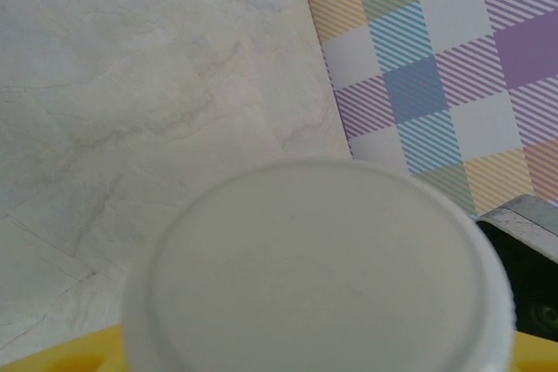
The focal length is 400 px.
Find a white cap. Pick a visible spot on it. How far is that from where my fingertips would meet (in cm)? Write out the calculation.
Where the fingertips would meet: at (314, 337), depth ≈ 9.3 cm
White cap: at (320, 294), depth ≈ 6.3 cm
Ahead = object depth − fingertip depth = 6.3 − 9.3 = -3.0 cm
Right of the fingertips ≈ 0.1 cm
Down from the fingertips ≈ -1.8 cm
Distance = √(ahead² + right² + down²) = √((-3.0)² + 0.1² + (-1.8)²) = 3.5 cm
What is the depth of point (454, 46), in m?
0.610
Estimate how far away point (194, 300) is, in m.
0.062
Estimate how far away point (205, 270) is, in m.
0.065
